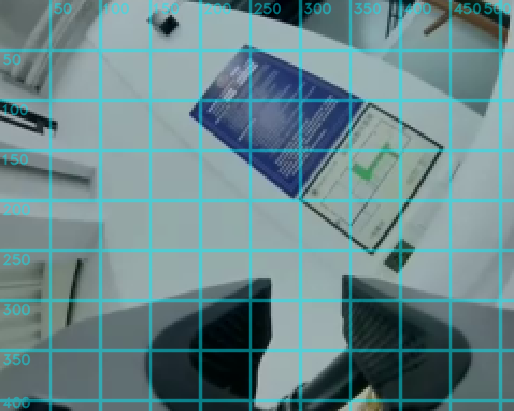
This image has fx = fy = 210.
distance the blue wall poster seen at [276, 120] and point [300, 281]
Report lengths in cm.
40.9 cm
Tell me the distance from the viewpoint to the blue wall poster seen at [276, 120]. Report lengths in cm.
52.2 cm
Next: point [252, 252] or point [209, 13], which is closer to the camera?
Point [252, 252]
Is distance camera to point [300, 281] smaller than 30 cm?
No
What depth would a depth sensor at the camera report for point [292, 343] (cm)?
49.2 cm
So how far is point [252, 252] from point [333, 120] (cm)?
38.7 cm
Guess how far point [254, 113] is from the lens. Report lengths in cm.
55.4 cm
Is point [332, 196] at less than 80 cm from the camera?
Yes
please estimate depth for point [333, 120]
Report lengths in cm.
45.6 cm
